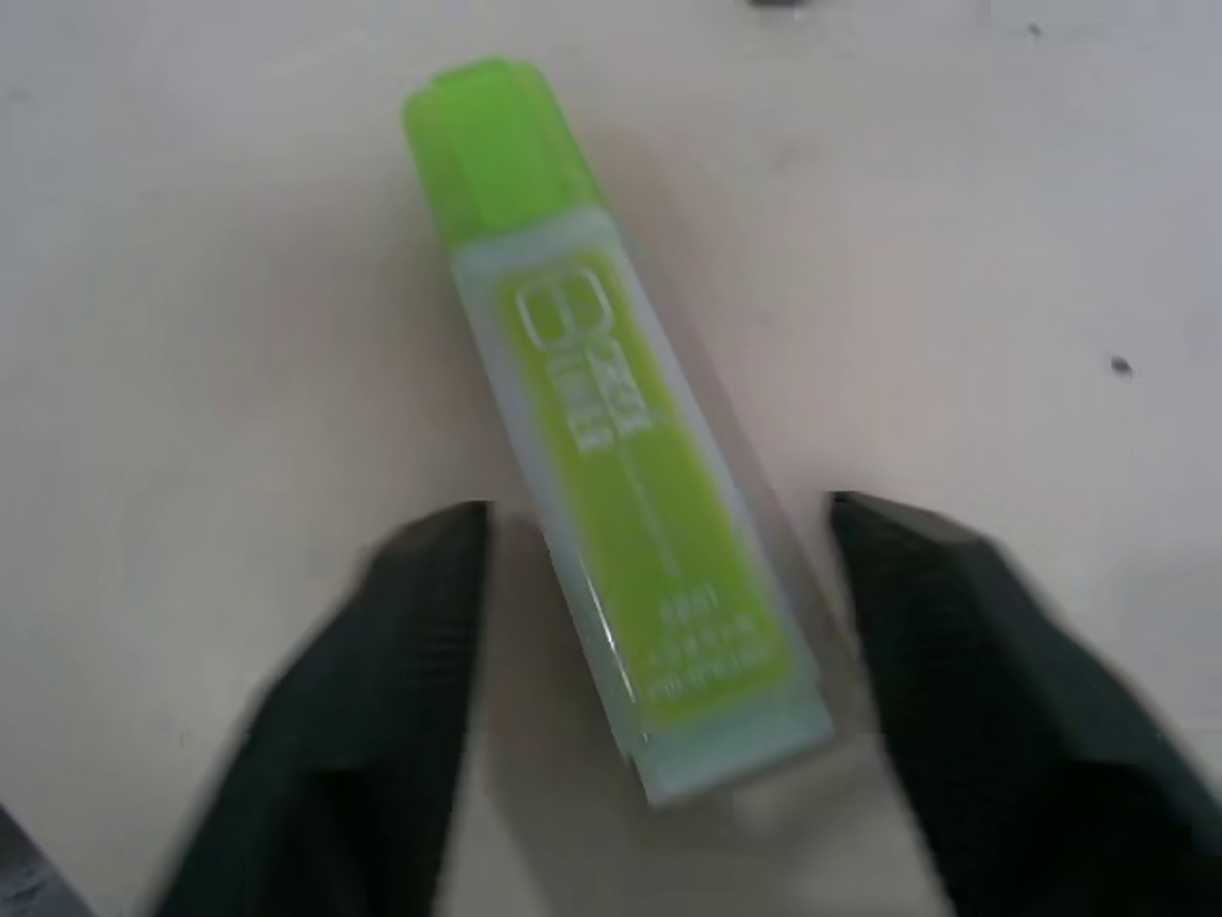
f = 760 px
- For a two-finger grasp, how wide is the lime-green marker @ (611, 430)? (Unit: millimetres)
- 24 millimeters.
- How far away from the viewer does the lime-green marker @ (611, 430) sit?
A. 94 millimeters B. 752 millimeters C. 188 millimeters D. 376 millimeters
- A. 94 millimeters
